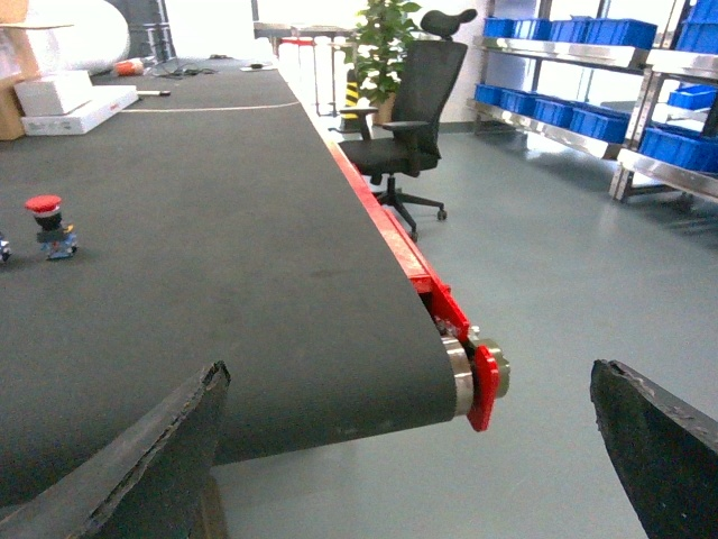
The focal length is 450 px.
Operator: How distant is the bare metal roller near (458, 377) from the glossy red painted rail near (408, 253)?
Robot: ~9.0in
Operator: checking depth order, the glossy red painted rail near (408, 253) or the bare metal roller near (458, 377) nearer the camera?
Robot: the bare metal roller
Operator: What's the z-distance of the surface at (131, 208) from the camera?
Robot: ~29.8in
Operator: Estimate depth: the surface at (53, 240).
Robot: ~22.8in
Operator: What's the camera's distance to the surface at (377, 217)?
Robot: ~29.2in
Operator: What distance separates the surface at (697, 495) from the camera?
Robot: ~2.8in
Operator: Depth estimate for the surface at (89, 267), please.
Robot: ~22.7in
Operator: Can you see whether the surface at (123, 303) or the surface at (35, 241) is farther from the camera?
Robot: the surface at (35, 241)
